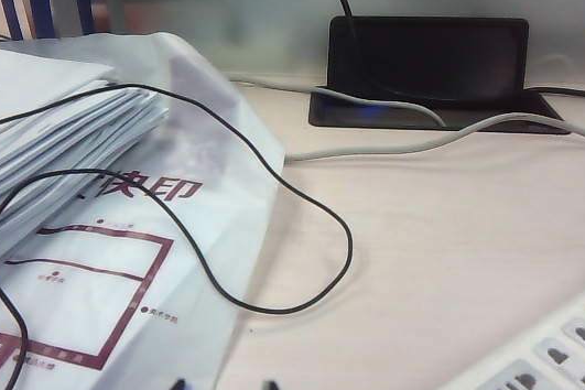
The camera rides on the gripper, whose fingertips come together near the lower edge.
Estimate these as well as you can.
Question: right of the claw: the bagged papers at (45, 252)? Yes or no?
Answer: No

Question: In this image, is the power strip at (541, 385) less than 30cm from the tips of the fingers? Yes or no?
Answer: Yes

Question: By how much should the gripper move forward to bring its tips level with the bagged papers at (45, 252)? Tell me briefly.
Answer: About 18.4cm, forward only.

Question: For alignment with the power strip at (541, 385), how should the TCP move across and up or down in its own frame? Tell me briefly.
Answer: Shift 12.5cm right and 10.2cm down.

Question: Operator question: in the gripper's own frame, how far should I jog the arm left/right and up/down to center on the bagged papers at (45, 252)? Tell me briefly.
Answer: You'd move 13.3cm left and 10.4cm down.

